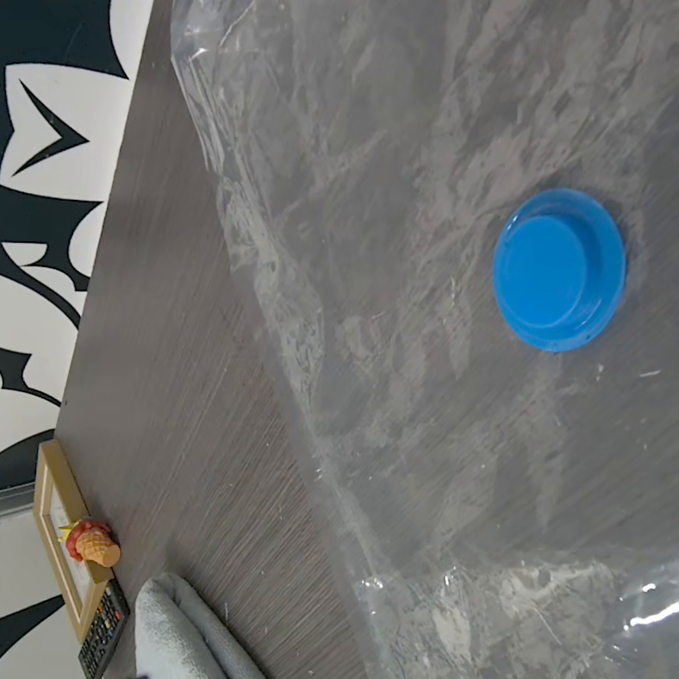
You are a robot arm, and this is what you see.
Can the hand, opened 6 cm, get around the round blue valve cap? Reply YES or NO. YES
